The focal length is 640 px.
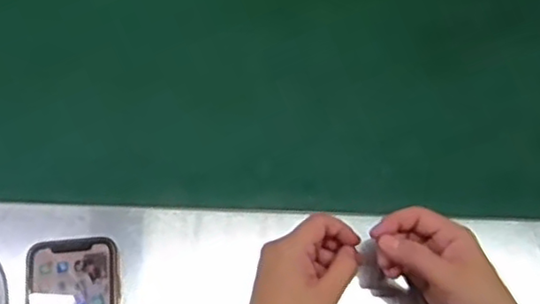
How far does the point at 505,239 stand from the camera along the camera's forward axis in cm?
60.4

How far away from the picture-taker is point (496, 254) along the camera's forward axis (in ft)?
2.00

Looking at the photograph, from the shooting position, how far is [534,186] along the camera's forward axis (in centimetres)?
64.7

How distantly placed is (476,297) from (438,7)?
0.33 metres

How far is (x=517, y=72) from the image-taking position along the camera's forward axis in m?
0.67

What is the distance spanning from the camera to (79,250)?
54.4 centimetres

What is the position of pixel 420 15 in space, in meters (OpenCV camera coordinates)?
(0.160, -0.146, 0.694)

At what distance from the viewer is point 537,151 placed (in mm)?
647

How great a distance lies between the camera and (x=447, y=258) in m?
0.51

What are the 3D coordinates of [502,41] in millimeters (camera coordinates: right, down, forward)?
(239, -115, 676)

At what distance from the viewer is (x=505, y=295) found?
1.664 feet

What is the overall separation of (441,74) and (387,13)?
0.09m

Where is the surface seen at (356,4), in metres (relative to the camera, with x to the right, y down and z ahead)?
(0.096, -0.165, 0.723)

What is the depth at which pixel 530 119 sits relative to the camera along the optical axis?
2.129 ft
